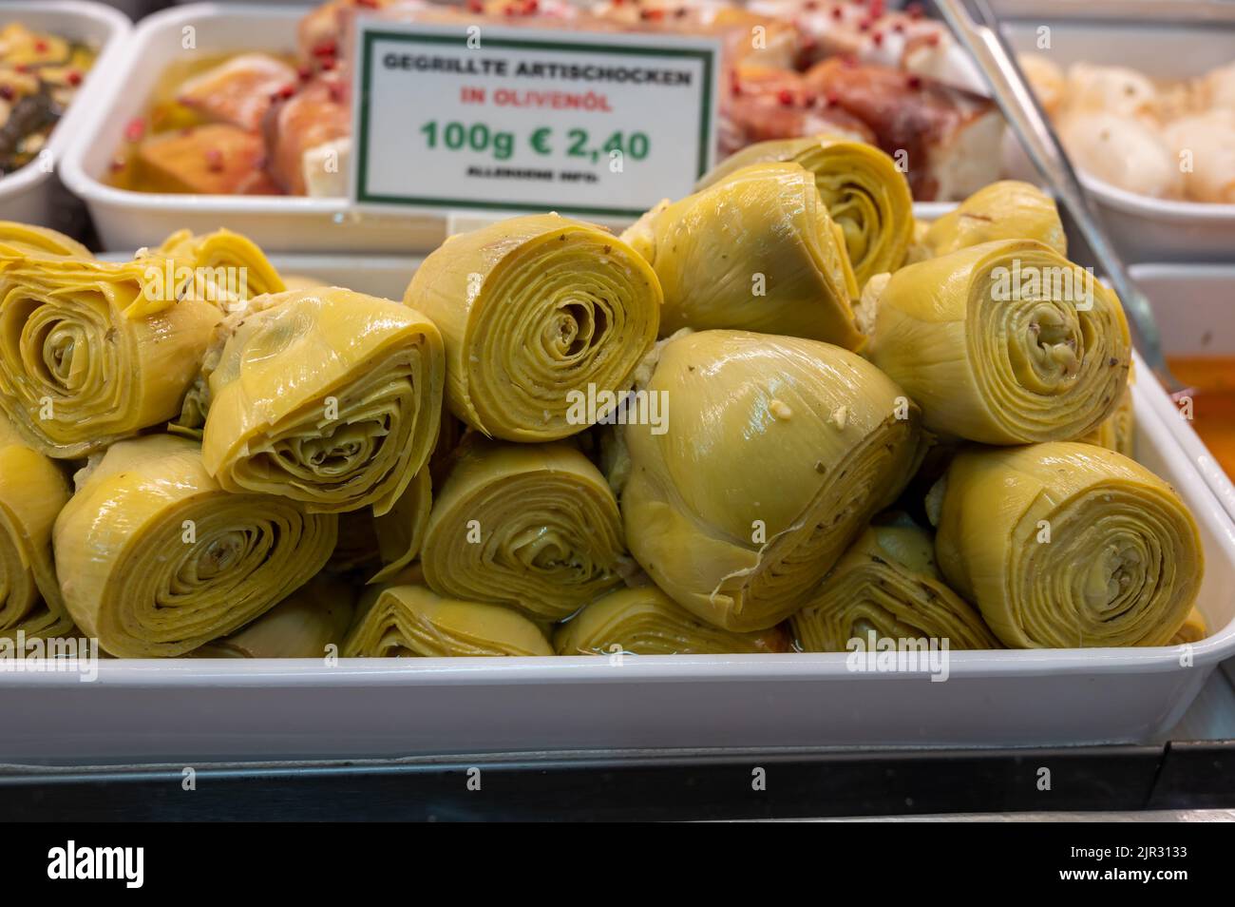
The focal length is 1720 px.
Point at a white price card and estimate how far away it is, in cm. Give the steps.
Location: (529, 118)
Edge pixels: (353, 115), (714, 120)
Size in the image = √((714 − 353)² + (120 − 115)²) = 361 px
Real size ≈ 10.0 cm
Distance = focal length × real size ÷ size in the image = 1720 × 10.0 ÷ 361 = 47.6 cm
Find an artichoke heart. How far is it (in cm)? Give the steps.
Location: (761, 470)
Edge pixels: (659, 586), (857, 356)
Size in the image = √((857 − 659)² + (586 − 356)²) = 303 px
Real size ≈ 6.1 cm
Distance = focal length × real size ÷ size in the image = 1720 × 6.1 ÷ 303 = 34.6 cm
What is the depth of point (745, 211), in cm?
35.9
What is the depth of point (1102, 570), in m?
0.354
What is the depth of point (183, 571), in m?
0.346
